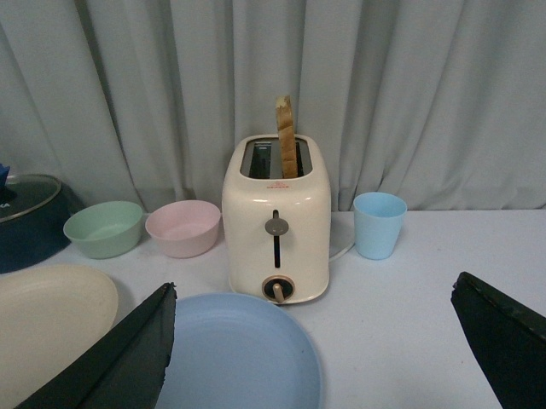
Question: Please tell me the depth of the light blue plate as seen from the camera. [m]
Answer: Around 0.372 meters

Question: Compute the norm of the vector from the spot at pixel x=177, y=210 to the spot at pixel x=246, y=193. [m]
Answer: Around 0.252 meters

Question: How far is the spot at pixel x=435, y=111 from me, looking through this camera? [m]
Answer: Around 0.506 meters

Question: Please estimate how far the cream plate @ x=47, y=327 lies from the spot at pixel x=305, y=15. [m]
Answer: Around 0.499 meters

